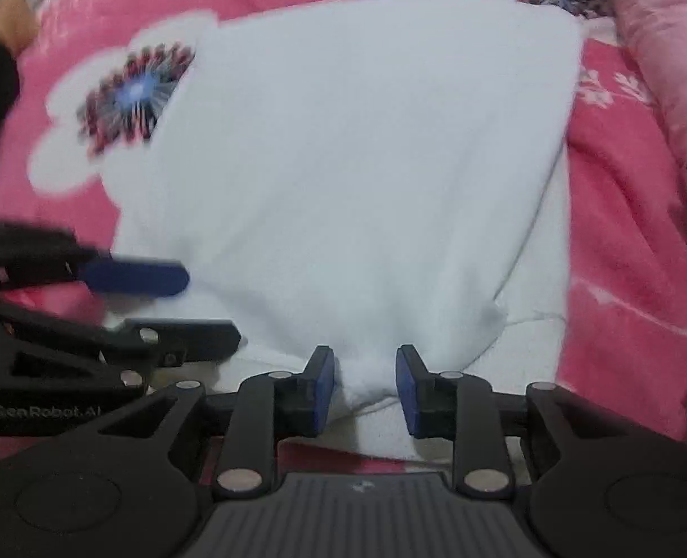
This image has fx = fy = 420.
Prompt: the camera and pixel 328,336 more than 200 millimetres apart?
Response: no

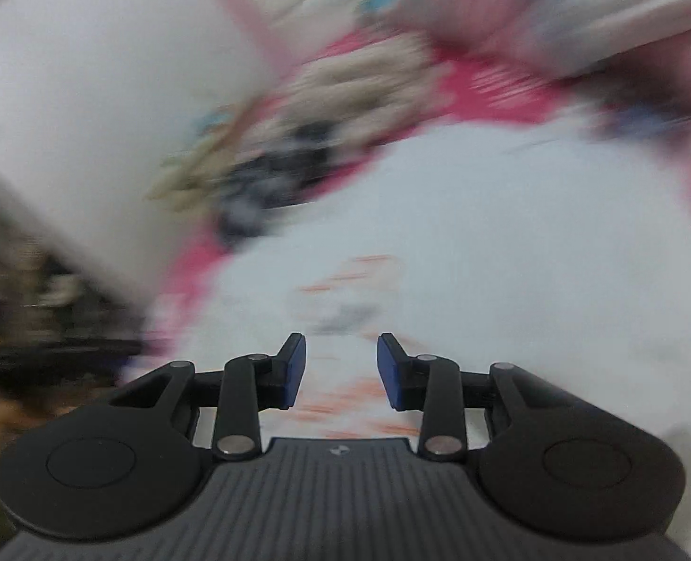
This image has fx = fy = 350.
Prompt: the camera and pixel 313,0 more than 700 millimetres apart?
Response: yes

